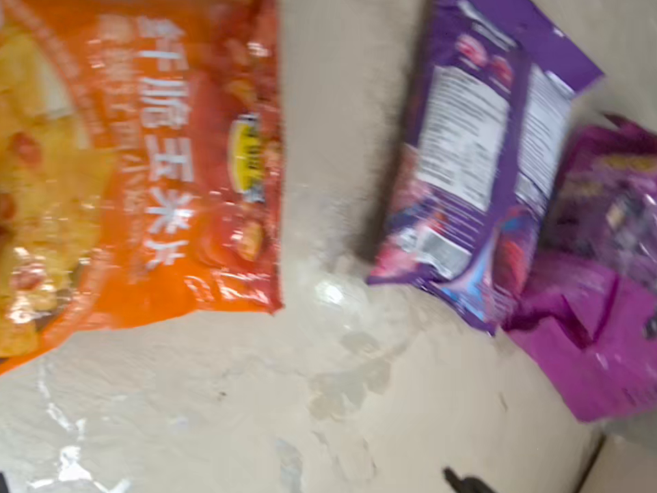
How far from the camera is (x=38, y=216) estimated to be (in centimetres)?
12.6

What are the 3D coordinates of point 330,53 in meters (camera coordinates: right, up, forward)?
(-0.001, 0.092, 0.237)

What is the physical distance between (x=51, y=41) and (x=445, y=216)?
0.195m

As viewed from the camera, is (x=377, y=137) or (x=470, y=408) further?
(x=470, y=408)

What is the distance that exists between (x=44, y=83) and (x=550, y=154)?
28.8 centimetres

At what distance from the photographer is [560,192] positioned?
0.352m

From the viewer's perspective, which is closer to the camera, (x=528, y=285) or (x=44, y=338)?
(x=44, y=338)

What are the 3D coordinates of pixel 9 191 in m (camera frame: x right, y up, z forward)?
(-0.095, 0.016, 0.120)

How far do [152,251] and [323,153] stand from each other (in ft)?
0.355

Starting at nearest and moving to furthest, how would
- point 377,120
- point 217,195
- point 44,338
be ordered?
point 44,338
point 217,195
point 377,120

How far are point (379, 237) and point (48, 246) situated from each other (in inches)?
7.07

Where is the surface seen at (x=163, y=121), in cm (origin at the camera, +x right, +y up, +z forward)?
(-5.8, 4.1, 15.3)

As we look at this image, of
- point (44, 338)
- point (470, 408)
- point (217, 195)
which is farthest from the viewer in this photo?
point (470, 408)

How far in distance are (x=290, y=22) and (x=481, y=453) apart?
0.957ft

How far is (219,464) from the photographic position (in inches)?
8.62

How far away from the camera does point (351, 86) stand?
24.7 centimetres

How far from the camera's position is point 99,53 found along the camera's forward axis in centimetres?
13.4

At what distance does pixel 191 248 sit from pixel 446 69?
165 mm

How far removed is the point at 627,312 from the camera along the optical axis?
31.9cm

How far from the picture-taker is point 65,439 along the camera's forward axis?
0.172m

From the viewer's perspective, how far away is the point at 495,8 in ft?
0.913

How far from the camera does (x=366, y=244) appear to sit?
263mm

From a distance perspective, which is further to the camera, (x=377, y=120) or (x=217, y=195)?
(x=377, y=120)
